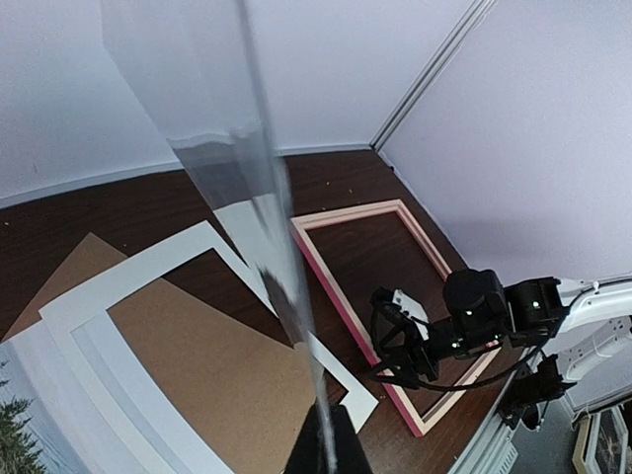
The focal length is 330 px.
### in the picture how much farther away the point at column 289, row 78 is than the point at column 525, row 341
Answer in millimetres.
219

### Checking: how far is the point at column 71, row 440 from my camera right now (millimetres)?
256

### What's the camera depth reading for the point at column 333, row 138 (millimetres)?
846

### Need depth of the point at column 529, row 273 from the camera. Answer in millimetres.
747

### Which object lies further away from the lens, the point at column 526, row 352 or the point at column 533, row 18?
point at column 526, row 352

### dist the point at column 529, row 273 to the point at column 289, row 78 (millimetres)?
733

